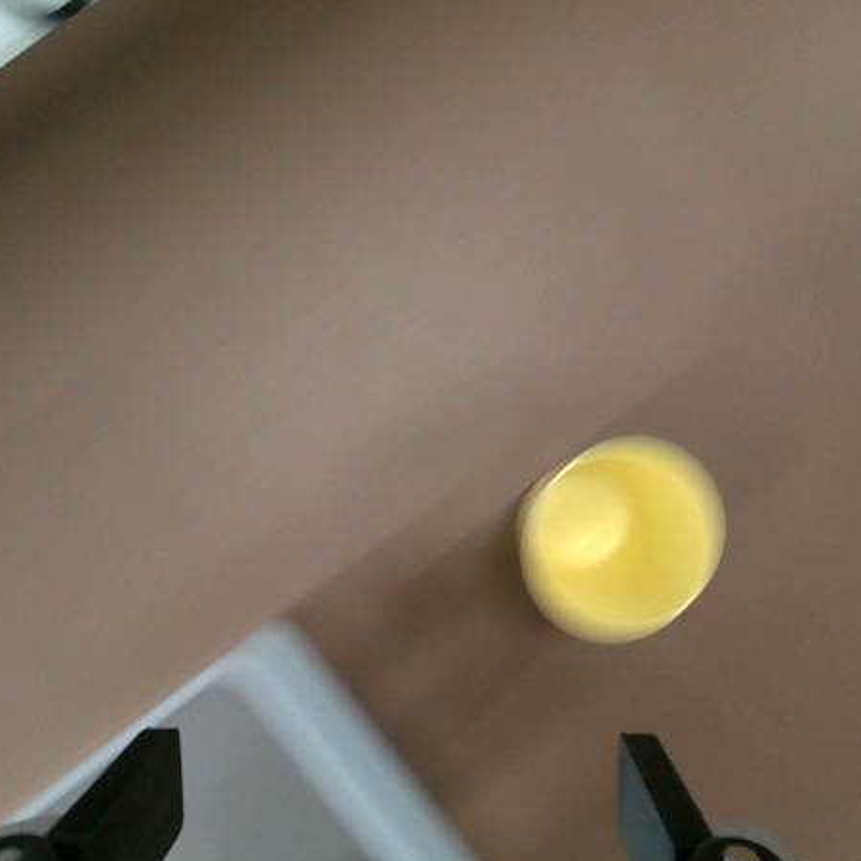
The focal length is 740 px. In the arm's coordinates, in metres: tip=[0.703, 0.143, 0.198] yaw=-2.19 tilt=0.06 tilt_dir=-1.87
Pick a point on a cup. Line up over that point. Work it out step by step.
Cup: pixel (623, 538)
Spot straight below the gripper: (408, 560)
Offset right in the picture ≈ 0.109 m
Offset up in the picture ≈ 0.009 m
Picture right, in the arm's axes = (cos(yaw), sin(yaw)) = (cos(-2.19), sin(-2.19)) = (-0.580, -0.814)
Picture up, in the arm's axes = (-sin(yaw), cos(yaw)) = (0.814, -0.580)
Move = offset right * picture right + offset up * picture up = 0.109 * (-0.580, -0.814) + 0.009 * (0.814, -0.580) = (-0.056, -0.094) m
Goal = tip + move = (0.703, 0.143) + (-0.056, -0.094) = (0.647, 0.049) m
Length of the move = sqrt((-0.056)^2 + (-0.094)^2) = 0.109 m
Lined up to begin with (within 0.02 m)? 0.109 >= 0.02, so no
